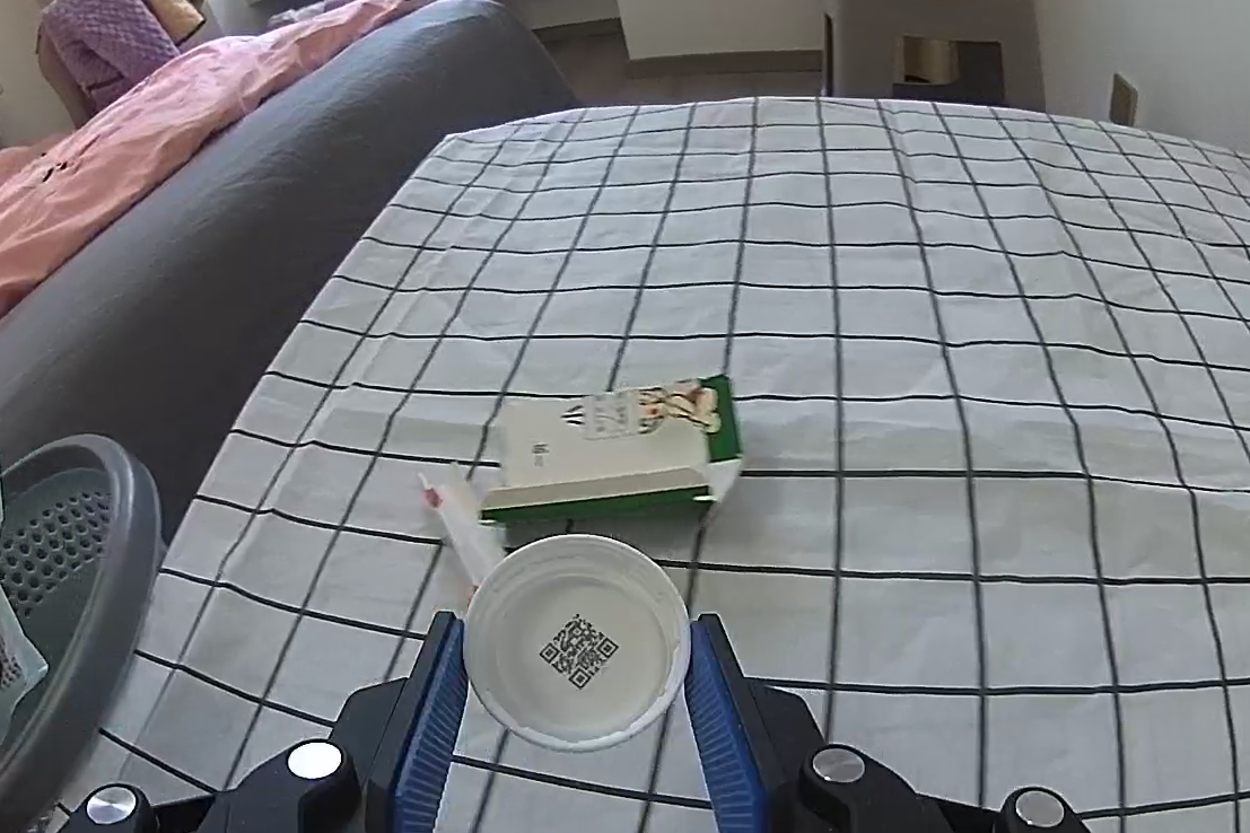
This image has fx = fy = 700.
Question: with the white plastic cup as reference, is the small carton at x=666, y=443 up or down in the image
Options: up | down
Answer: up

Question: The white plastic cup stays put while the small carton at x=666, y=443 is moved to it. Is that move closer to the camera or farther from the camera?
Options: closer | farther
Answer: closer

